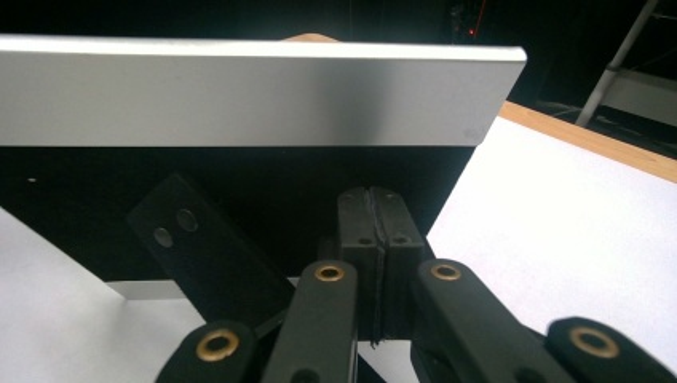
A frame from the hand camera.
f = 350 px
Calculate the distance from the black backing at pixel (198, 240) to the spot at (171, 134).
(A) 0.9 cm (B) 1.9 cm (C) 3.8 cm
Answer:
C
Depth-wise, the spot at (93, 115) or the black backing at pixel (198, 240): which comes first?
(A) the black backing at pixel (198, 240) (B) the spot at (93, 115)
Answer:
B
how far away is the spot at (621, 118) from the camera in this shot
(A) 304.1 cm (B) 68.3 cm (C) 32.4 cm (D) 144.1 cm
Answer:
D
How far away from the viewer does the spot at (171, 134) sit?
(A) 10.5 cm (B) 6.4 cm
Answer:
A
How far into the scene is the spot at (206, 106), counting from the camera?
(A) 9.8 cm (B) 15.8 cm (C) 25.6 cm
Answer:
A
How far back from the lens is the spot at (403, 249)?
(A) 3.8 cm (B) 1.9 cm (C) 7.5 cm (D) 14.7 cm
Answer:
C
